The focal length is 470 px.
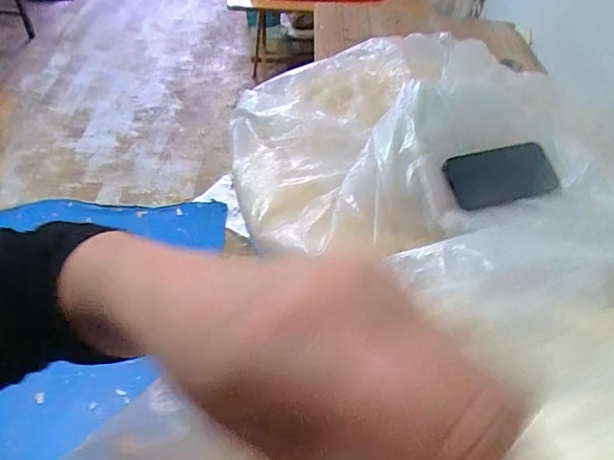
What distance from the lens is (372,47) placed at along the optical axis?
90.7 cm

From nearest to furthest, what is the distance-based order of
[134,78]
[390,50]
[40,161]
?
[390,50]
[40,161]
[134,78]

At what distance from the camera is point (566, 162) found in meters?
0.64

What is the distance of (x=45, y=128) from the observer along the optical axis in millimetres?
2085

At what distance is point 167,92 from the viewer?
2293 millimetres

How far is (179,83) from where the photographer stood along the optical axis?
242.1 centimetres

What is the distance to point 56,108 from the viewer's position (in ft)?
6.55

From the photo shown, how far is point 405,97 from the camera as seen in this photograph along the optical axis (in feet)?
2.19

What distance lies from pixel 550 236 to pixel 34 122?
2.25 meters

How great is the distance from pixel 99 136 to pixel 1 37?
70.5 centimetres

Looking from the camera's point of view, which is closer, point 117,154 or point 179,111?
point 117,154

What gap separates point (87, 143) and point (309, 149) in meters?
1.74

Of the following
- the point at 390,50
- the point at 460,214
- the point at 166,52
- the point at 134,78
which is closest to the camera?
the point at 460,214

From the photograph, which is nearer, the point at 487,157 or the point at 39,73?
the point at 487,157

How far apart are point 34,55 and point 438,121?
2303mm

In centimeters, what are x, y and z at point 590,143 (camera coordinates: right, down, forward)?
(38.2, -11.7, 63.7)

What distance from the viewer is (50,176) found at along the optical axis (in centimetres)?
191.2

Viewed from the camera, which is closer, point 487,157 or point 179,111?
point 487,157

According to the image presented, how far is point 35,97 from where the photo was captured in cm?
204.7

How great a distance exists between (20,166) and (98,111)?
1.743 ft

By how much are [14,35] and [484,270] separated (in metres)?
2.51

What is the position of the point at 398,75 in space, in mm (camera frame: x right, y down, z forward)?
(166, -281, 858)

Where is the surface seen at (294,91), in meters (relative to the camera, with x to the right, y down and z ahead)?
(-0.022, -0.236, 0.803)
